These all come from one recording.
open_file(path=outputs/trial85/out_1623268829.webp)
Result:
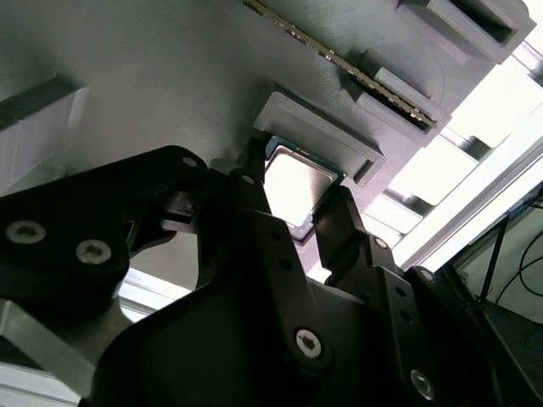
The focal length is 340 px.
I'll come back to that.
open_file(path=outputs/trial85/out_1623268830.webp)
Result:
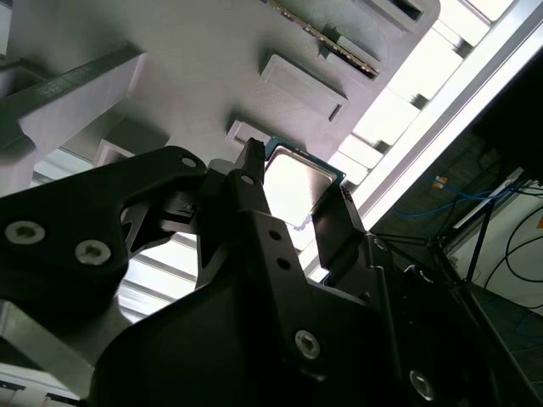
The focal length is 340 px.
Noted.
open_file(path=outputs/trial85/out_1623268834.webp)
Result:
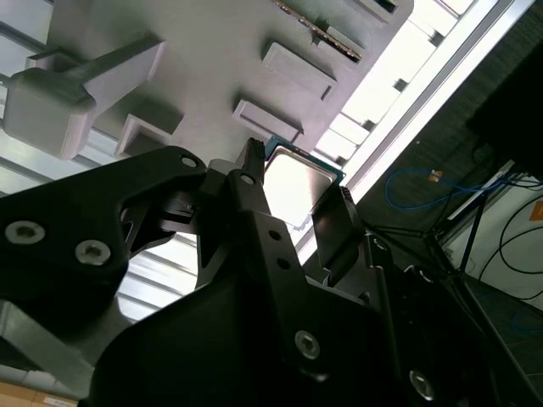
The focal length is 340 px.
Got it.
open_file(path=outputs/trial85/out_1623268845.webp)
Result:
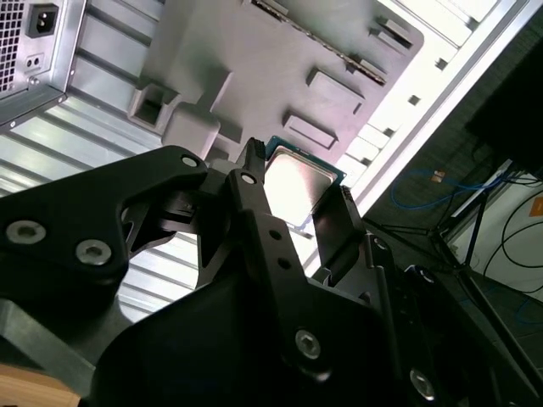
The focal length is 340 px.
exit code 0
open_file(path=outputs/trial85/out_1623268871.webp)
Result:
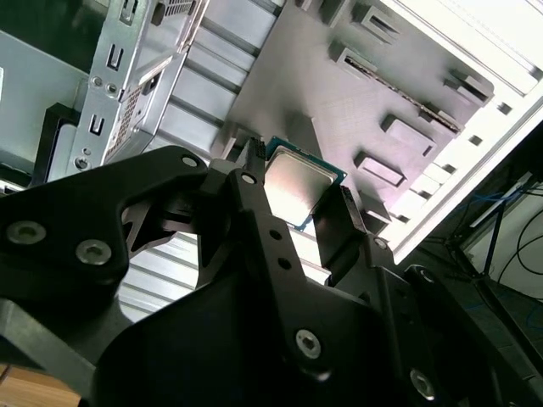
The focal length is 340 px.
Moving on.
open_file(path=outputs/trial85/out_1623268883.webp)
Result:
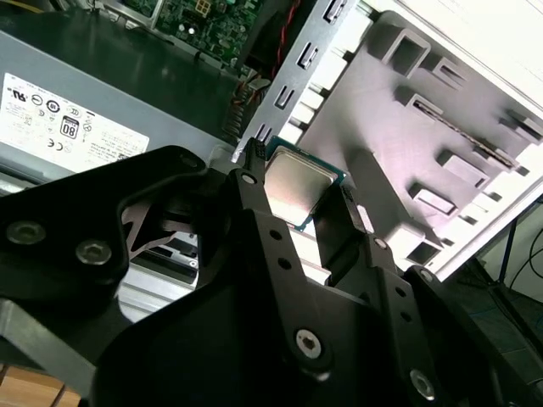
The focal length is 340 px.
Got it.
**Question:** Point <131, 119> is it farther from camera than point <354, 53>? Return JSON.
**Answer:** {"result": false}

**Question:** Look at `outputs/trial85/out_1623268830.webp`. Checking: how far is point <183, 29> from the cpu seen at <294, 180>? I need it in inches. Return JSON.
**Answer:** {"result_in": 5}

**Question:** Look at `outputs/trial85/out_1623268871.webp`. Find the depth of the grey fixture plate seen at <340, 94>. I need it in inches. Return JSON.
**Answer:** {"result_in": 13}

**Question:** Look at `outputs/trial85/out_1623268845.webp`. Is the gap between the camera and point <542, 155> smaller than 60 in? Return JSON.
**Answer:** {"result": true}

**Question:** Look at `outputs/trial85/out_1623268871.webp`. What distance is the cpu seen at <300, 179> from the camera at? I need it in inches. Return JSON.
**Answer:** {"result_in": 6}

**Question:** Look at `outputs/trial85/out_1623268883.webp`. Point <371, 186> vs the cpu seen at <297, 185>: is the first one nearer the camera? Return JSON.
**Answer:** {"result": false}

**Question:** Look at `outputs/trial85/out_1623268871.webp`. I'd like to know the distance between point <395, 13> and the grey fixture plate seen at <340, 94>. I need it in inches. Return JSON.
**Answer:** {"result_in": 3}

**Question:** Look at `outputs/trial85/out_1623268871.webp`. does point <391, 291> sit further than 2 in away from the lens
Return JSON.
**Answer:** {"result": true}

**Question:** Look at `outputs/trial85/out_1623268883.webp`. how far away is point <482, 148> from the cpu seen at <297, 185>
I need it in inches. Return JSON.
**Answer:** {"result_in": 11}

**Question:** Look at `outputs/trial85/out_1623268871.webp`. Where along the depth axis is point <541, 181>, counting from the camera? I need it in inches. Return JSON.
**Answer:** {"result_in": 46}

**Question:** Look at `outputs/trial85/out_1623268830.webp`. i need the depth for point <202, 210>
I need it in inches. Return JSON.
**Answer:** {"result_in": 4}

